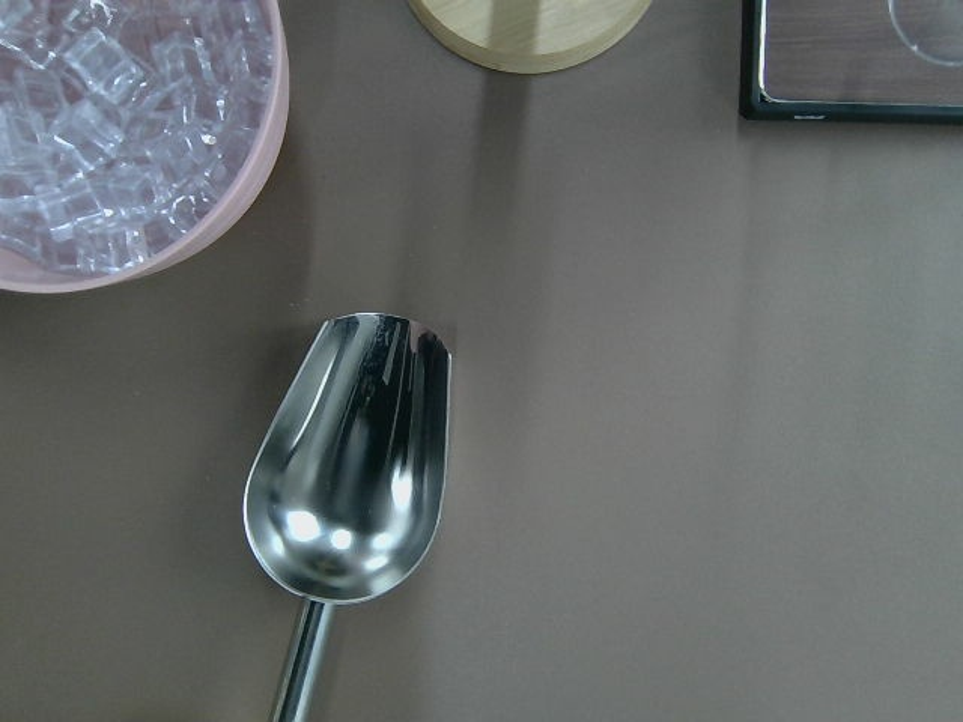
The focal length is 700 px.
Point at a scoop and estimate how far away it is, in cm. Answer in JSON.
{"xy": [346, 482], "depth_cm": 35.8}
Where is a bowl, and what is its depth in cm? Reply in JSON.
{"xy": [21, 274], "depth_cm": 31.3}
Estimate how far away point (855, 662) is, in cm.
38.8
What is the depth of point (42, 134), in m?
0.33
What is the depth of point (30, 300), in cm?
39.1
